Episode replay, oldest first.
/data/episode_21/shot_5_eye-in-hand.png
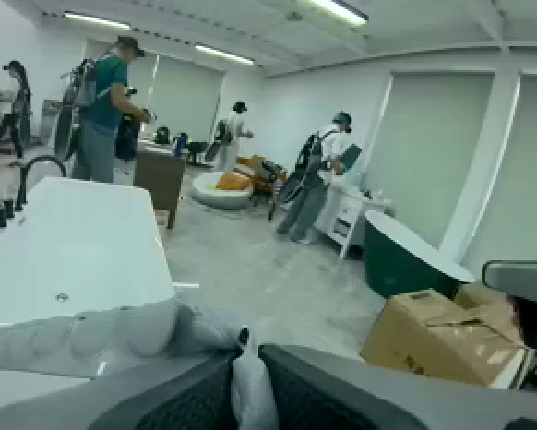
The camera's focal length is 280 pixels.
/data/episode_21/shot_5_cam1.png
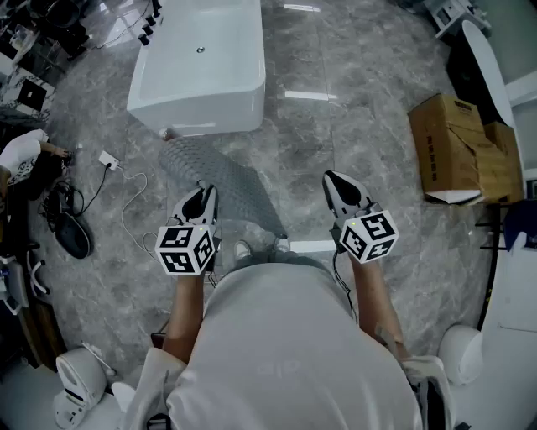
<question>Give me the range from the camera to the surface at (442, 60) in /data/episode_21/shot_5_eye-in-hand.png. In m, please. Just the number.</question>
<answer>2.80</answer>
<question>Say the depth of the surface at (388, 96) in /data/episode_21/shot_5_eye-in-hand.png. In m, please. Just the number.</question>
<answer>3.63</answer>
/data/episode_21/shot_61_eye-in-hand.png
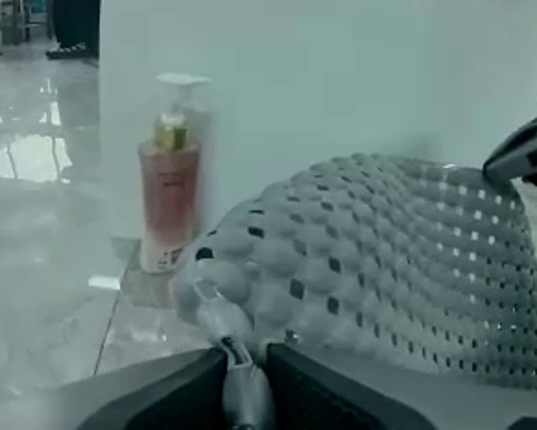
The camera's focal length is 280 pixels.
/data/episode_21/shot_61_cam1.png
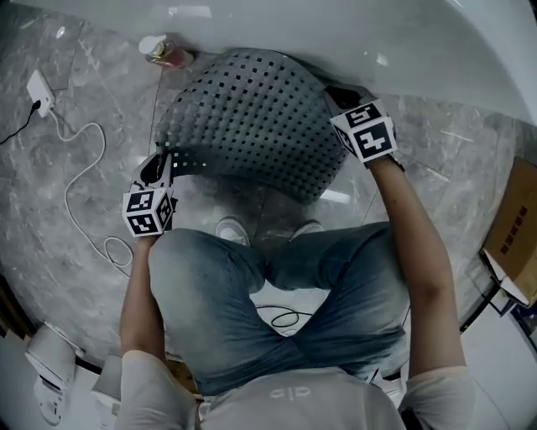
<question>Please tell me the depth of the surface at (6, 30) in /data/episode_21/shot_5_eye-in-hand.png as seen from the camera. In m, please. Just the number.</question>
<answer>3.09</answer>
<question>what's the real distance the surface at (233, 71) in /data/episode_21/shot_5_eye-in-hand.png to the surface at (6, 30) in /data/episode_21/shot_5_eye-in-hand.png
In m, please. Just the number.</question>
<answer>4.45</answer>
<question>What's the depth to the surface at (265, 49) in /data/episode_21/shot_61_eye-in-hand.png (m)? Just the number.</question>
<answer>0.28</answer>
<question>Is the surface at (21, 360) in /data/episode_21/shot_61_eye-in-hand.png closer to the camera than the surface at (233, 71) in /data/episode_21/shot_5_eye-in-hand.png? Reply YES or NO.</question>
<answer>YES.</answer>
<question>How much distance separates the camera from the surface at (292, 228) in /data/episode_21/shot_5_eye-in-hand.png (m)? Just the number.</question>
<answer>3.46</answer>
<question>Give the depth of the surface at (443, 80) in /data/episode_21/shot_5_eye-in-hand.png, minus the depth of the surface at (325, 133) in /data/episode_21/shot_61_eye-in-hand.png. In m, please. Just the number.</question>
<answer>2.54</answer>
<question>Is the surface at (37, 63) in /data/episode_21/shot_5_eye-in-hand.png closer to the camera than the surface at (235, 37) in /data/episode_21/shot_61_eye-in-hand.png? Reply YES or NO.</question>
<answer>NO.</answer>
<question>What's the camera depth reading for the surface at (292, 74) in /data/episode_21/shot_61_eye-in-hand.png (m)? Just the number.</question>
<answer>0.30</answer>
